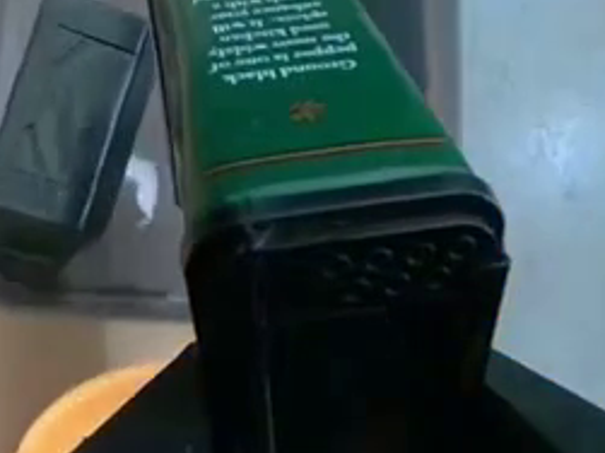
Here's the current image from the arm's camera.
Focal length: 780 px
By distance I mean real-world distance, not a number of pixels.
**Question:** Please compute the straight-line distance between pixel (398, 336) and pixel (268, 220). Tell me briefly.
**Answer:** I'd say 0.019 metres.

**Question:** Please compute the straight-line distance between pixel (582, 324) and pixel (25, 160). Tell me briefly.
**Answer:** I'd say 1.236 metres.

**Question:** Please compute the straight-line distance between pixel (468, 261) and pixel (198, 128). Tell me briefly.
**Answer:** I'd say 0.032 metres.

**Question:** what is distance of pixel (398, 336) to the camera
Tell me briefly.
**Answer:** Looks like 0.080 metres.

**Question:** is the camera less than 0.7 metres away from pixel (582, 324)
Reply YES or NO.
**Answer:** NO

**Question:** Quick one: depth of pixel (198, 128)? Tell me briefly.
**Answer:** Roughly 0.086 metres from the viewpoint.

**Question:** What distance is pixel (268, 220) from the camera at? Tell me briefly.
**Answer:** The depth is 0.073 metres.

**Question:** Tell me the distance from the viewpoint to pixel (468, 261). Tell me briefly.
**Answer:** Maybe 0.077 metres.

